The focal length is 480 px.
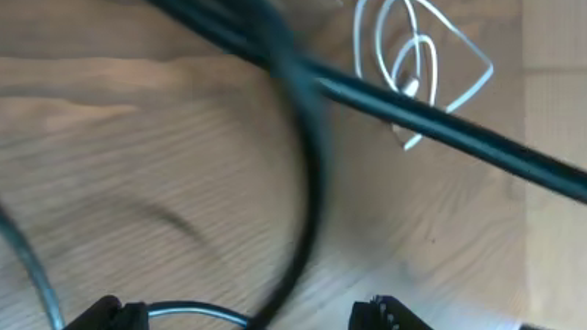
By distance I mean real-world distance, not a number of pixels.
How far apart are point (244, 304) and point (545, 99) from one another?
590 millimetres

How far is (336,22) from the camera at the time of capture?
333 mm

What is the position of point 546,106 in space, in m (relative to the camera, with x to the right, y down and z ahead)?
(0.352, -0.083, 0.697)

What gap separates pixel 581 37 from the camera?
648 millimetres

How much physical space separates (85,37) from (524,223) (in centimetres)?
71.7

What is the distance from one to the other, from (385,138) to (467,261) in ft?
0.823

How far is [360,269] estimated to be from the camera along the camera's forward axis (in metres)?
0.378

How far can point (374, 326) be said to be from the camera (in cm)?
9.4

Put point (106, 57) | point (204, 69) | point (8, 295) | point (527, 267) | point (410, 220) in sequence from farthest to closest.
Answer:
point (527, 267) → point (410, 220) → point (204, 69) → point (106, 57) → point (8, 295)

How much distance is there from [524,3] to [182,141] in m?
0.613

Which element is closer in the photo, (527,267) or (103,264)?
(103,264)

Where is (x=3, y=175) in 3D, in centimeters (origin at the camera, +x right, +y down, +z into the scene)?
(-10.8, 0.4, 16.8)

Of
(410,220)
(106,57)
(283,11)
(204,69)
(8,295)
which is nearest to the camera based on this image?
(8,295)

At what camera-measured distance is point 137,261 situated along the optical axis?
21.7 centimetres

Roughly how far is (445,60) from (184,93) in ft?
1.076

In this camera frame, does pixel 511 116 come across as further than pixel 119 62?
Yes

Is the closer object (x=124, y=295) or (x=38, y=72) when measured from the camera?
(x=38, y=72)

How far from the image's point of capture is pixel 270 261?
0.963 feet

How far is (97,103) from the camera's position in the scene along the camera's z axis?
0.643 feet

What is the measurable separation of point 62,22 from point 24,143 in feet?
0.166

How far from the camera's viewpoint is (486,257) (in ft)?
2.032

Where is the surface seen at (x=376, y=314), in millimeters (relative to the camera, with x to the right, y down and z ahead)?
(16, 29, 95)

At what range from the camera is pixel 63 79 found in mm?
184
